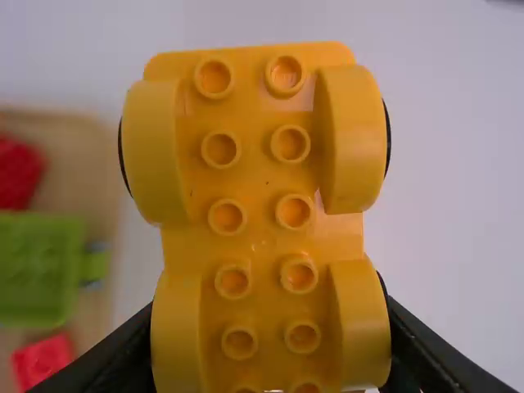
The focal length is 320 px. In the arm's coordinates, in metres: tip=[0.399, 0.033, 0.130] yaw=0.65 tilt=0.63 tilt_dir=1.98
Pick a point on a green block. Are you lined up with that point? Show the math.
Green block: at (37, 266)
Going straight down, the gripper lands at: (270, 315)
Offset right in the image ≈ -0.125 m
Offset up in the image ≈ 0.009 m
Image right, in the arm's axes = (cos(yaw), sin(yaw)) = (cos(0.65), sin(0.65)) = (0.796, 0.605)
Image up, in the arm's axes = (-sin(yaw), cos(yaw)) = (-0.605, 0.796)
Move = offset right · image right + offset up · image up = -0.125 · (0.796, 0.605) + 0.009 · (-0.605, 0.796) = (-0.105, -0.068) m
New position = tip + move = (0.399, 0.033) + (-0.105, -0.068) = (0.294, -0.035) m
Distance to move = √((-0.105)² + (-0.068)²) = 0.125 m
Lined up (within 0.02 m)? 0.125 ≥ 0.02, so no
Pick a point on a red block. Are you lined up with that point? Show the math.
Red block: at (42, 360)
Going straight down, the gripper lands at: (270, 315)
Offset right in the image ≈ -0.128 m
Offset up in the image ≈ -0.053 m
Image right, in the arm's axes = (cos(yaw), sin(yaw)) = (cos(0.65), sin(0.65)) = (0.796, 0.605)
Image up, in the arm's axes = (-sin(yaw), cos(yaw)) = (-0.605, 0.796)
Move = offset right · image right + offset up · image up = -0.128 · (0.796, 0.605) + (-0.053) · (-0.605, 0.796) = (-0.070, -0.120) m
New position = tip + move = (0.399, 0.033) + (-0.070, -0.120) = (0.329, -0.087) m
Distance to move = √((-0.070)² + (-0.120)²) = 0.139 m
Lined up (within 0.02 m)? 0.139 ≥ 0.02, so no
